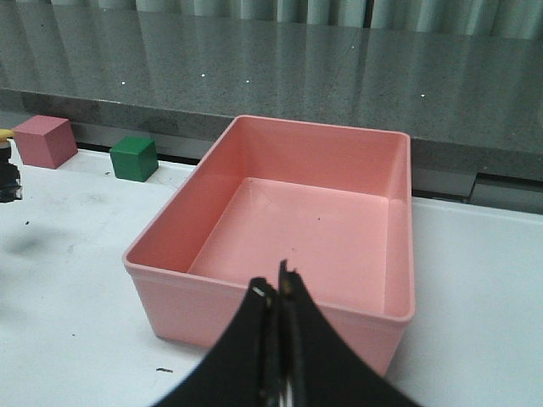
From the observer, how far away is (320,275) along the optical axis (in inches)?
18.75

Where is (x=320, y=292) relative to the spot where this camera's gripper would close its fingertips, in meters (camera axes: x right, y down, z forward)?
(0.053, 0.076, 0.338)

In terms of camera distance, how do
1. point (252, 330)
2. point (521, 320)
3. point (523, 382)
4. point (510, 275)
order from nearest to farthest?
point (252, 330) < point (523, 382) < point (521, 320) < point (510, 275)

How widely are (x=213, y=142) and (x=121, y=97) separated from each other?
6.63 inches

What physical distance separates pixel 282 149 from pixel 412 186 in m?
0.201

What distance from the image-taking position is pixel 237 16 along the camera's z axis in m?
1.179

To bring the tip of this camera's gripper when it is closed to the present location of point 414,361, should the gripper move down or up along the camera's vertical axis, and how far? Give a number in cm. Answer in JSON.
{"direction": "down", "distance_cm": 12.4}

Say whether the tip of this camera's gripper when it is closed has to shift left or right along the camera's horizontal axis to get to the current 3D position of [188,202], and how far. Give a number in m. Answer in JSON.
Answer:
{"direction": "left", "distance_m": 0.091}

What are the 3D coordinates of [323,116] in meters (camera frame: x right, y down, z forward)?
(0.081, -0.115, 0.621)

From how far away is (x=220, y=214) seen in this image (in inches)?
21.97

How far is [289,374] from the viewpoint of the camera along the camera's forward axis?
0.282ft

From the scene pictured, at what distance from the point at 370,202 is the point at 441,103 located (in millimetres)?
215

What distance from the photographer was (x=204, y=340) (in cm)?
38.7

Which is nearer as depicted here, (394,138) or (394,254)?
(394,254)

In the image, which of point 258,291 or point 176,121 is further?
point 176,121

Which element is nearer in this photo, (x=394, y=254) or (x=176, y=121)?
(x=394, y=254)

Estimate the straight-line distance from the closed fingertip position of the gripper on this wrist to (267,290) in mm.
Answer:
16

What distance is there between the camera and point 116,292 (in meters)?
0.458

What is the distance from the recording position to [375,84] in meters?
0.738

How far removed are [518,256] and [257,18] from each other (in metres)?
0.930

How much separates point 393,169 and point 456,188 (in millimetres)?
106

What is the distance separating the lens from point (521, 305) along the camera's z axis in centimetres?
44.6

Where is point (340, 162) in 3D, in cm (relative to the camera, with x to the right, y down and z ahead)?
(10.1, -4.4, 59.0)

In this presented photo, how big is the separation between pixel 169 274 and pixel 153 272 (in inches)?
0.58

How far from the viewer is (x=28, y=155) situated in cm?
66.3

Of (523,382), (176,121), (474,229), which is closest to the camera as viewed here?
(523,382)

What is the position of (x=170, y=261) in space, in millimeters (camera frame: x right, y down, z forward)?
(-102, 71, 438)
